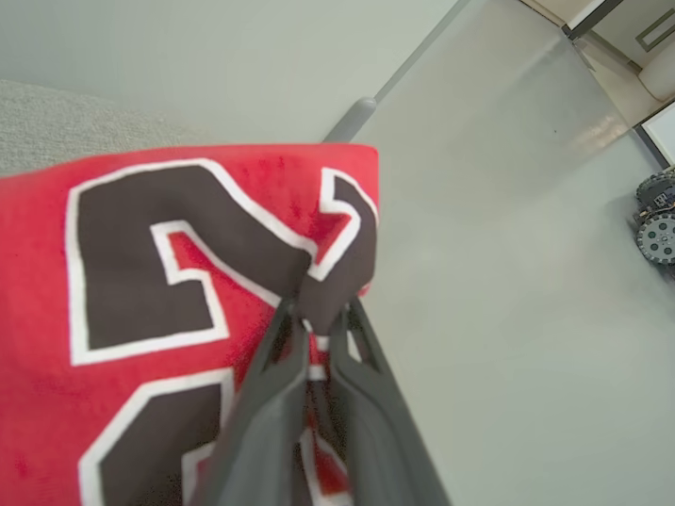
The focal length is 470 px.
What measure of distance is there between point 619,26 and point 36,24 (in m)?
4.323

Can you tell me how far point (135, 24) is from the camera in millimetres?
498

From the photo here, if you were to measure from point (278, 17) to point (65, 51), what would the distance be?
0.245m

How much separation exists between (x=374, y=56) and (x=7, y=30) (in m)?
0.452

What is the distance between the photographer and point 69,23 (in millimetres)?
460

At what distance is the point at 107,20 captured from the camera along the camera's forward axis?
0.481 meters

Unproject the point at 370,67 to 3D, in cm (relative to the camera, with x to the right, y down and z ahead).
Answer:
(4.6, -27.1, 69.0)

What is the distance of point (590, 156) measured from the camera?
229.8cm

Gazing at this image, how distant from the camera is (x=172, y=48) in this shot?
0.542 meters

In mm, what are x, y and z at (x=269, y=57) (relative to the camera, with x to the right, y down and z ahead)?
(-90, -255, 608)

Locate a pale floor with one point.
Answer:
(548, 352)

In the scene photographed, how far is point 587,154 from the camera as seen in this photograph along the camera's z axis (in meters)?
2.296

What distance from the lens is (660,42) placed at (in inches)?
153.15

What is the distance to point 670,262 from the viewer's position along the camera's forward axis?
6.477 feet
